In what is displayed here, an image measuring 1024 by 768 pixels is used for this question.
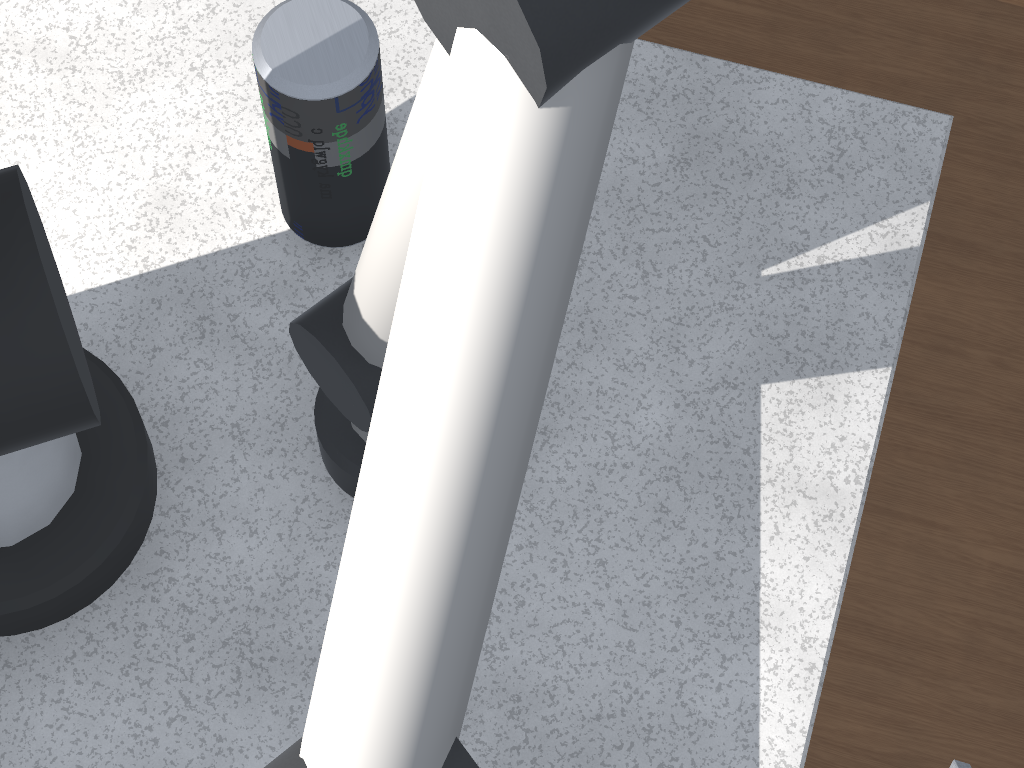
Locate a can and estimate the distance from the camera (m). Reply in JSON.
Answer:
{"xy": [324, 117], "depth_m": 0.830}

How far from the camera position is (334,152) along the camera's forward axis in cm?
85.6

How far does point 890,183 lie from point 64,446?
0.408m

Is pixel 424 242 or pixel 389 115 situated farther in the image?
pixel 389 115

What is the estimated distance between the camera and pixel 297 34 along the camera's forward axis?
82.6 centimetres

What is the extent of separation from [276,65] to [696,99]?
0.243 m

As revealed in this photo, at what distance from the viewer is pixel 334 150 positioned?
2.804 feet

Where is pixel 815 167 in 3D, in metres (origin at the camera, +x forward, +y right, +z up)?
(0.958, 0.146, 0.104)

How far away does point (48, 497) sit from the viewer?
824 millimetres

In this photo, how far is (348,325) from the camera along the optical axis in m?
0.761

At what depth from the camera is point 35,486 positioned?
807 millimetres

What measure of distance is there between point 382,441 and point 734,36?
57.89 inches

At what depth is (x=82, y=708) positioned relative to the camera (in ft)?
2.759

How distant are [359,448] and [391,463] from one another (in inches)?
14.22

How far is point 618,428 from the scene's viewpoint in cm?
89.8

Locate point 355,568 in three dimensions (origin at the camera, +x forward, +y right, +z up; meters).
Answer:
(0.510, -0.040, -0.047)

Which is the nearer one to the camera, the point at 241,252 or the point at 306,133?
the point at 306,133
